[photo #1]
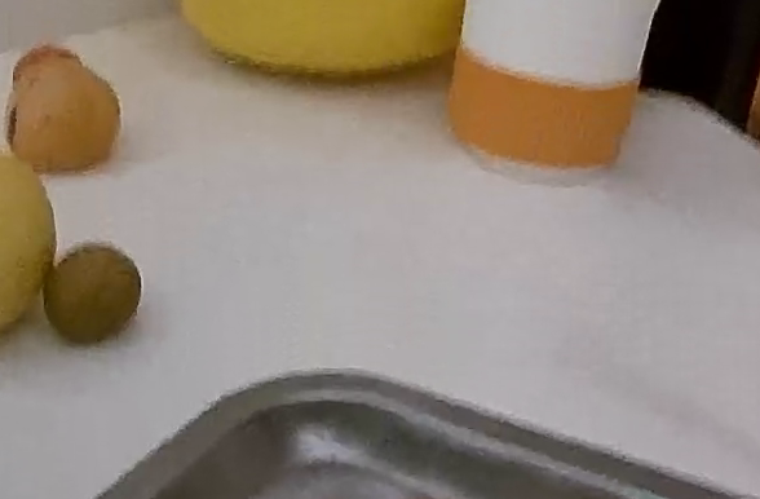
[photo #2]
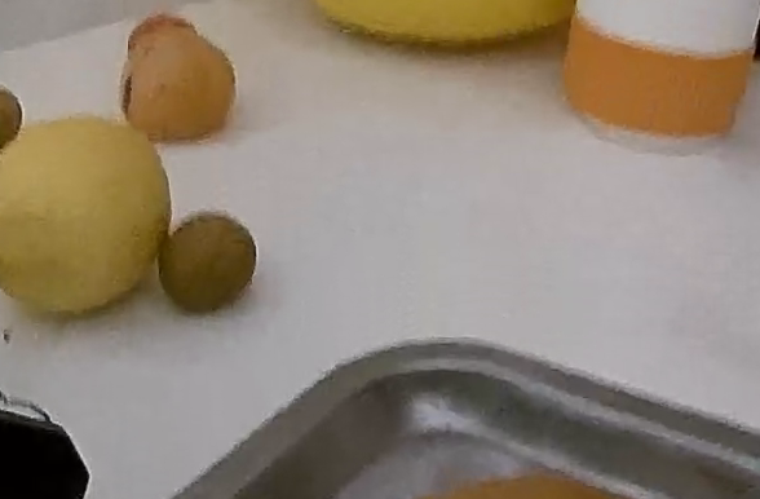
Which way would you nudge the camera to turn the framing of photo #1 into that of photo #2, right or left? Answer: Left.
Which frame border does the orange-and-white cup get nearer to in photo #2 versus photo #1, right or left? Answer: Right.
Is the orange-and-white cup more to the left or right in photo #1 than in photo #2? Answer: Left.
